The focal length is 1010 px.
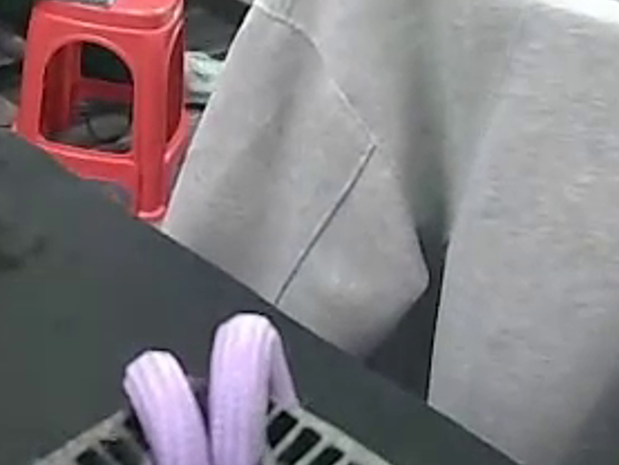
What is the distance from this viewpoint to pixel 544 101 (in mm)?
651

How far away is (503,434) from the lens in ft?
2.43

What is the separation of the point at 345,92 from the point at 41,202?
248 millimetres

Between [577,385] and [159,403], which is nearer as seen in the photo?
[159,403]

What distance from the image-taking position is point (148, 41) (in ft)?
5.94

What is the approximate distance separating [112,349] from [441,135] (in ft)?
0.88

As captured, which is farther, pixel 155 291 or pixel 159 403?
pixel 155 291

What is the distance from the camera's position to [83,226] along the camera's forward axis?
2.461 ft

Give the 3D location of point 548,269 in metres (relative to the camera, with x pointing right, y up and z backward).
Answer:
(0.160, -0.025, -0.680)

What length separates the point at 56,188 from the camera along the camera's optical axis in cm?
78.5

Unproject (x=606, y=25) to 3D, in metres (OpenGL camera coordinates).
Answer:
(0.180, 0.125, -0.618)

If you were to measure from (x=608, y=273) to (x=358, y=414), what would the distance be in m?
0.19

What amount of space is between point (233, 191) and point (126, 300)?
0.451 ft

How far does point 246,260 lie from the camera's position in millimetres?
792

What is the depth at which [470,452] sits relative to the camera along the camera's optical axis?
0.61 m

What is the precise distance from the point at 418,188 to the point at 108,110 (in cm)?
152.4

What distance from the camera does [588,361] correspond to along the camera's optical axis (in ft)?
2.26

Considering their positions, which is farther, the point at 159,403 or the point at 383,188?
the point at 383,188

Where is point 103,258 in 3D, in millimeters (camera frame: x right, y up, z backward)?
(-148, -19, -722)

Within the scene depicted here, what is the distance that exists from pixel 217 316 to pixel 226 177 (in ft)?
0.44

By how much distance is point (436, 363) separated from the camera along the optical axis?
30.15 inches
